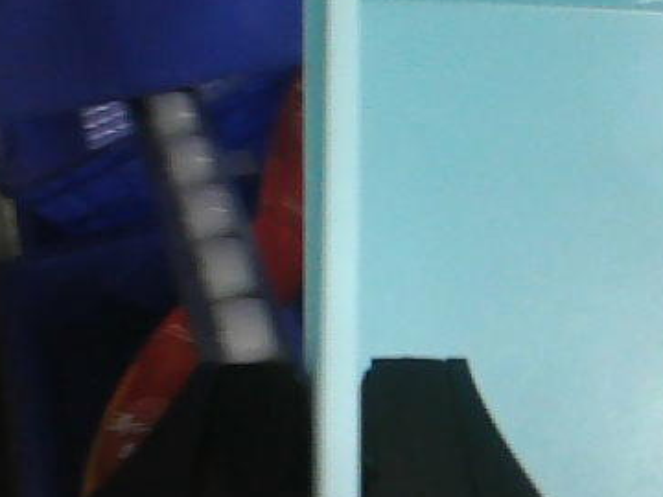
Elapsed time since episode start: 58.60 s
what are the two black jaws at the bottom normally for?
grasping objects

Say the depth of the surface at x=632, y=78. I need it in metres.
0.228 meters

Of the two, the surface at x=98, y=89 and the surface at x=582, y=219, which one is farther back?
the surface at x=98, y=89

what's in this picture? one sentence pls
Two black gripper jaws at the bottom sit either side of a pale blue edge, with a pale blue surface on the right and a blurry row of white pieces and something red against dark blue on the left.

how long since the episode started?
58.60 s

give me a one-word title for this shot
Blue

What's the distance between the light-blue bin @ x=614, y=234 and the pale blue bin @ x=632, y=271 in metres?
0.009 meters

